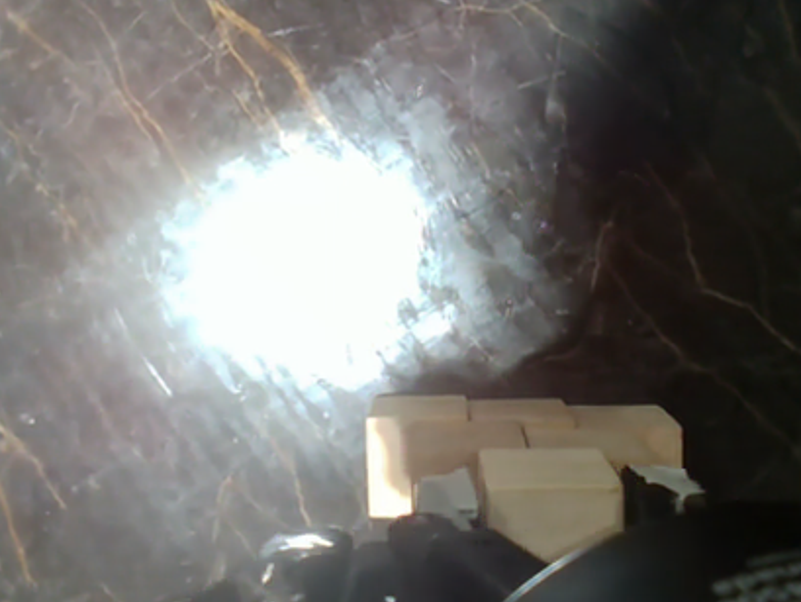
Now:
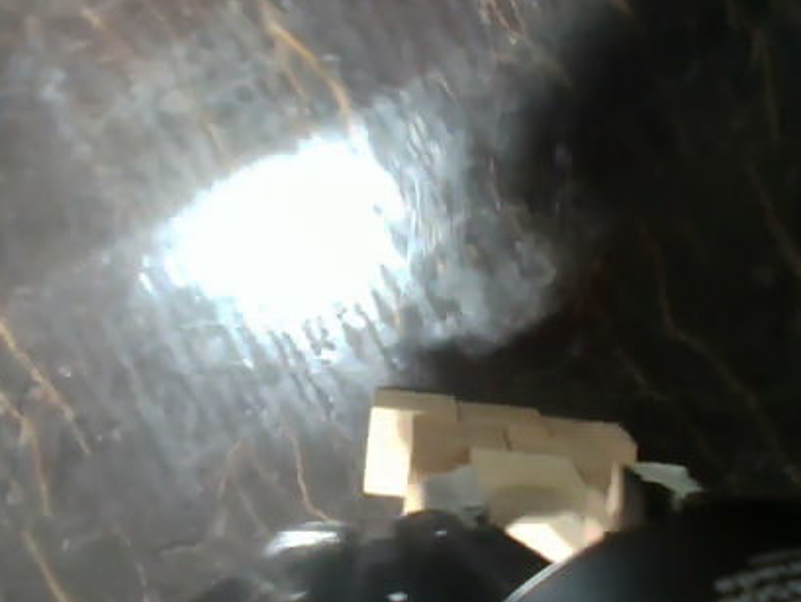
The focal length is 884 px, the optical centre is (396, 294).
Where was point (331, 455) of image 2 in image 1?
[334, 478]
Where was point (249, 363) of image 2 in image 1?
[230, 385]
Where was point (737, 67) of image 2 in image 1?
out of view
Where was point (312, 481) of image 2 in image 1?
[315, 510]
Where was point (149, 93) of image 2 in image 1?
[87, 96]
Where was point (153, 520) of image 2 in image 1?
[145, 575]
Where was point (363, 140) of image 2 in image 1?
[327, 119]
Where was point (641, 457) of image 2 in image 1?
[689, 442]
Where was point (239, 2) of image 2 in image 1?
out of view
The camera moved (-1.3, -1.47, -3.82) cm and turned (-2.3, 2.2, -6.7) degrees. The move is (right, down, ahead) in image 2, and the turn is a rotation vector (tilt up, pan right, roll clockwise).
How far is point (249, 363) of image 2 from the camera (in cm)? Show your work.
In image 1: (230, 385)
Lens distortion: small
With the camera's turn undone = (230, 385) rotated by (2.3, -2.2, 6.7) degrees = (188, 328)
Disparity in x = 188 - 249 = -61 px
Pixels from centre = 188 - 396 = -208 px
Depth = (focal length * move right - pixels from centre * move ahead) / disparity = (884 * (-1.3) - (-208) * (-3.82)) / (-61) = (-1149.2 - 794.56) / (-61) = -1943.76 / (-61) = 31.9 cm
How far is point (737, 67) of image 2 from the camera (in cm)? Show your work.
In image 1: out of view, so can't triangulate
Depth ≈ 30.7 cm
